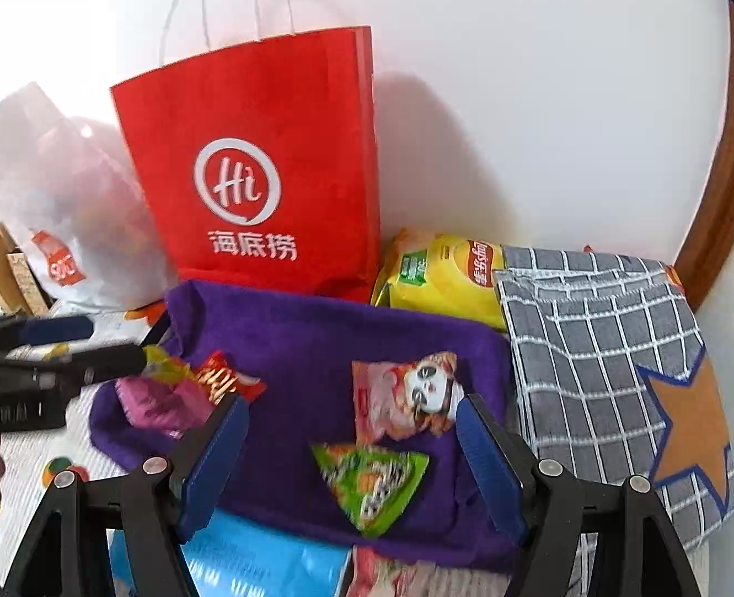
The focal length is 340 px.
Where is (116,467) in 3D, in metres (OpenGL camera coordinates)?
(-0.232, -0.155, -0.222)

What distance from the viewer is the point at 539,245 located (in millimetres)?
392

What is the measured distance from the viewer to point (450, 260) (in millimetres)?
345

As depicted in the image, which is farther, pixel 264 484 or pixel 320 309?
pixel 320 309

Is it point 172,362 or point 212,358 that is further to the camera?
point 212,358

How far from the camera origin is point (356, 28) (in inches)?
6.42

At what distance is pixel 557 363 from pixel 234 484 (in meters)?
0.28

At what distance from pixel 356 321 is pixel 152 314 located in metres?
0.26

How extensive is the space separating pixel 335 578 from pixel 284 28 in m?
0.45

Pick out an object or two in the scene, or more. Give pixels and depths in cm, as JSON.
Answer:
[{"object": "green triangular packet", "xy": [373, 479], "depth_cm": 19.6}, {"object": "red paper bag", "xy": [257, 182], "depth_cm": 25.6}, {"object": "purple cloth", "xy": [301, 342], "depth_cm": 32.6}, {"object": "pink panda packet", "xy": [401, 396], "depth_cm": 23.8}, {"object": "grey checked cloth", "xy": [610, 352], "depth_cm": 27.2}, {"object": "yellow crisp bag", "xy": [439, 276], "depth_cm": 33.4}]

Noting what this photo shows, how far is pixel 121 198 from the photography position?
0.993ft

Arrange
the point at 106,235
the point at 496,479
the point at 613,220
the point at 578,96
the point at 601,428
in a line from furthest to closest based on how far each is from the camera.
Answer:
1. the point at 613,220
2. the point at 106,235
3. the point at 578,96
4. the point at 601,428
5. the point at 496,479

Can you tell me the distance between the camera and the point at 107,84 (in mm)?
286

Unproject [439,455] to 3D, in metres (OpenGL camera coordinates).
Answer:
(0.056, -0.119, -0.236)

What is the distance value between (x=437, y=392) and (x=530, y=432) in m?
0.08

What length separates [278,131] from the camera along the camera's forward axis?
0.725ft

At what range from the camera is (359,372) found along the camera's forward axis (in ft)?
0.92

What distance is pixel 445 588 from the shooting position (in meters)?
0.17
